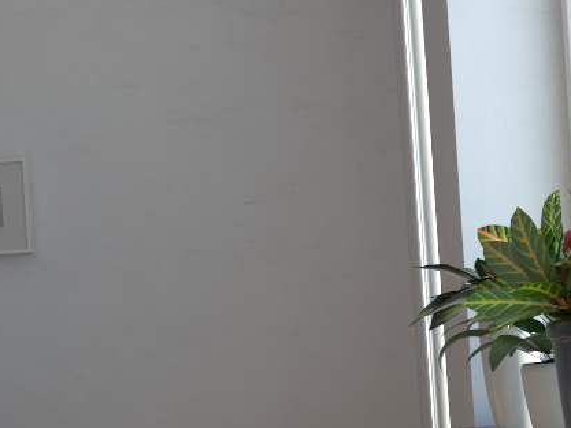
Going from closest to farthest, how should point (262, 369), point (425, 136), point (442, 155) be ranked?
1. point (425, 136)
2. point (442, 155)
3. point (262, 369)

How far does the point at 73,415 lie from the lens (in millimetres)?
3519

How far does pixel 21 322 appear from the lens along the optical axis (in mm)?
3561

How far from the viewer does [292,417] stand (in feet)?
11.4

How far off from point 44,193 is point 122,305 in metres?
0.40

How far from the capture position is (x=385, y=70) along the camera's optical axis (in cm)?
355

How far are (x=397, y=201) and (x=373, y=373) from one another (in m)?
0.50

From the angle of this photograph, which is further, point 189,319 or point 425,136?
point 189,319

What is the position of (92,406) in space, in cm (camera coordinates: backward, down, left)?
(-352, 56, 56)

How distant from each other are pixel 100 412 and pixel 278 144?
0.94 metres

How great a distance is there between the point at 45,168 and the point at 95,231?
0.24 m

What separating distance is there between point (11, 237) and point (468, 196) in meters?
1.63

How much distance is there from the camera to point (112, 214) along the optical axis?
11.7 ft

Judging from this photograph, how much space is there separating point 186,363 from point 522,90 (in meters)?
1.49

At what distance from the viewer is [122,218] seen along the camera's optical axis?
140 inches

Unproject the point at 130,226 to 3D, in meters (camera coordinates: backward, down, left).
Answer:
(-3.57, 0.04, 0.45)

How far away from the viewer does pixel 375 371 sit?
136 inches

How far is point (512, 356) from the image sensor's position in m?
1.93

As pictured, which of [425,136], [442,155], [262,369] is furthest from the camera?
[262,369]

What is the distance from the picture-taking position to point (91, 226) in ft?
11.7

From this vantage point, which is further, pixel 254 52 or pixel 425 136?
pixel 254 52

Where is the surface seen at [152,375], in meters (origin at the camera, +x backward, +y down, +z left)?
(-3.51, 0.47, 0.39)
